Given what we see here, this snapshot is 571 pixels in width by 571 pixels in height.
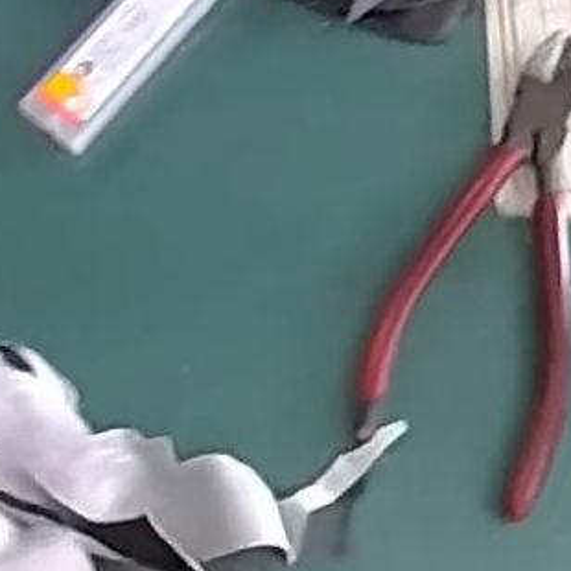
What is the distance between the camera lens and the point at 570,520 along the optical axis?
427 millimetres

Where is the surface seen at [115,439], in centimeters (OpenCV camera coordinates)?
(-5.1, 4.5, 34.2)

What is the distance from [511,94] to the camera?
39.3cm

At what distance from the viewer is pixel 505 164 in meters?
0.379

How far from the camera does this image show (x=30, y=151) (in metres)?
0.381

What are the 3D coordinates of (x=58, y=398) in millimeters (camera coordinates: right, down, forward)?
(-67, 33, 339)

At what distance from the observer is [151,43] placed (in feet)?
1.227

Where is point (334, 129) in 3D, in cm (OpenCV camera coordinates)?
(1.7, -5.4, 39.0)

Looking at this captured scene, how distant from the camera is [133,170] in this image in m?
0.387

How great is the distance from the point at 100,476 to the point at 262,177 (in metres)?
0.114

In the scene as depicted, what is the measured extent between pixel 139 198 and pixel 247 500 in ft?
0.367

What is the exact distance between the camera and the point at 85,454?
1.100 ft

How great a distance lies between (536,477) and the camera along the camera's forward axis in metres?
0.352

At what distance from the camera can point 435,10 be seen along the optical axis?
1.313 ft
